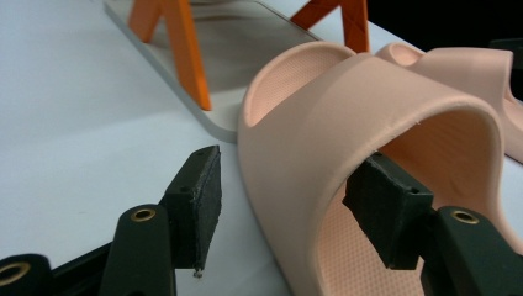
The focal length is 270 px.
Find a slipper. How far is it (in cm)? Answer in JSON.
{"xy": [316, 122], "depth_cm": 10.1}
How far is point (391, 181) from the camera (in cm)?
7.5
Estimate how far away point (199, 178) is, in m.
0.07
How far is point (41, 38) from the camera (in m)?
0.23
